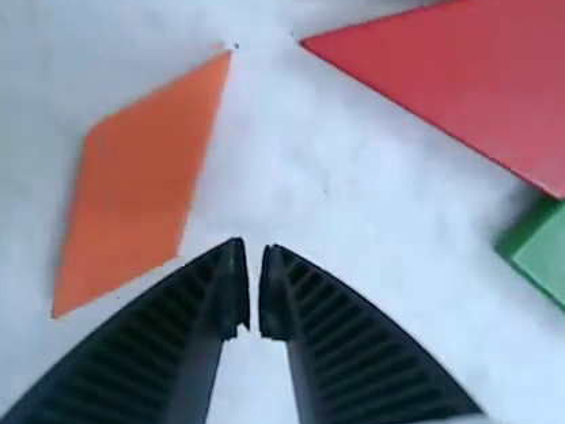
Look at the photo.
Which one is closer up, pixel (103,339) or pixel (560,42)?
Answer: Pixel (103,339).
how far between pixel (103,339) and pixel (128,252)
Roughly is fine.
Answer: Roughly 41 mm.
Estimate how far from the lens pixel (105,53) is. Roughly is fine.
Answer: Roughly 131 mm.
What's farther from the viewpoint: pixel (230,114) or pixel (208,276)?
Answer: Pixel (230,114).
Roughly how far is pixel (556,166) from pixel (208,276) in the actual scene? Roughly is fine.
Answer: Roughly 76 mm.
Give me the range from the camera to pixel (128,252). Roughly is fine.
Answer: Roughly 138 mm.
depth from camera for pixel (556,166)
Roughly is fine.
Answer: Roughly 131 mm.
